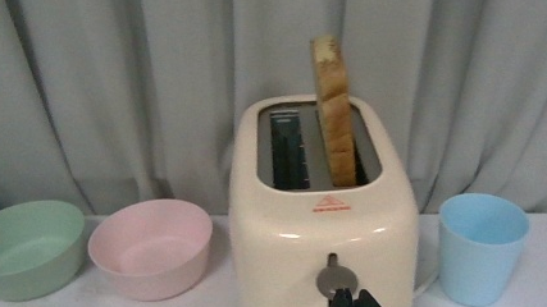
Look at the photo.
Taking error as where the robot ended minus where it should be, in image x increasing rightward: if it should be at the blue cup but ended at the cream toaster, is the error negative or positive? negative
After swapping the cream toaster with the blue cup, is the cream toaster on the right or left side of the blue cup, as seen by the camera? right
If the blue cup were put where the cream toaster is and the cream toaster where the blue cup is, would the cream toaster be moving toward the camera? no
